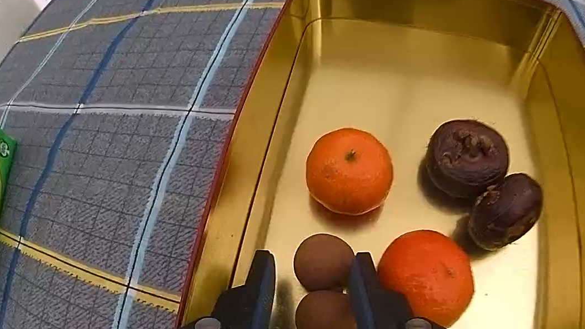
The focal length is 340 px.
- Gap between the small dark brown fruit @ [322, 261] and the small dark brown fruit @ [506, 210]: 51 mm
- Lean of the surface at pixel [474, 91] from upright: 88°
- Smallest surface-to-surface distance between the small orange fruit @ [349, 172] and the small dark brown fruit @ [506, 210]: 37 mm
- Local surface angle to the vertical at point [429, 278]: 83°
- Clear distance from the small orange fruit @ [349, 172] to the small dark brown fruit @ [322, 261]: 13 mm
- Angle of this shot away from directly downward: 30°
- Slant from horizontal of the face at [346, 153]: 2°
